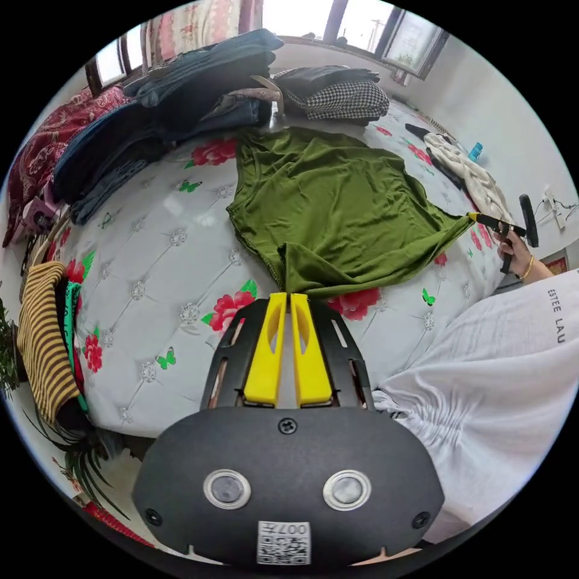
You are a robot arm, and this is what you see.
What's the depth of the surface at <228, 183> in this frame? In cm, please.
Somewhere near 31.5cm.
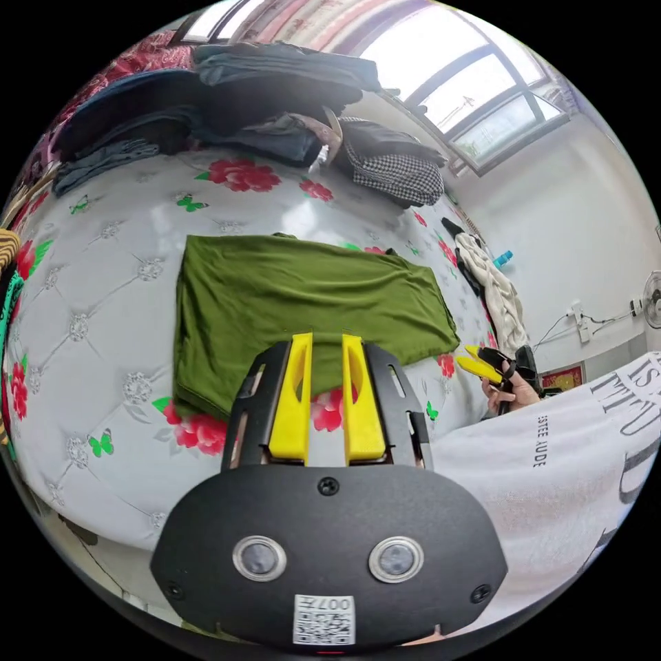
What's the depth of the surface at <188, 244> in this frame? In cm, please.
Somewhere near 20.5cm.
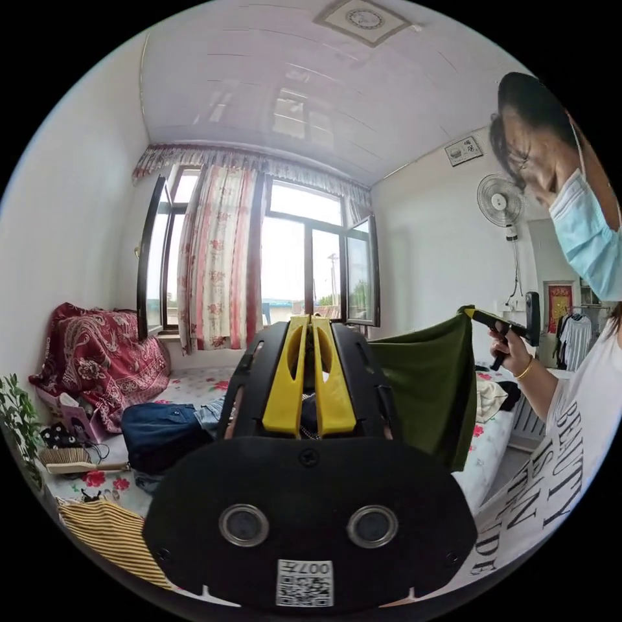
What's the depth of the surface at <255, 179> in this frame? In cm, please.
Somewhere near 185.9cm.
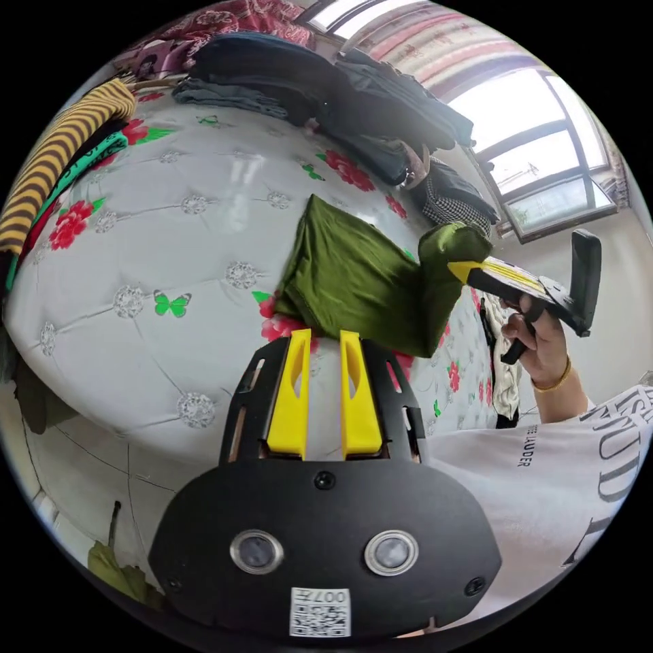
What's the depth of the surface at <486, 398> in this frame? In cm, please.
Somewhere near 69.1cm.
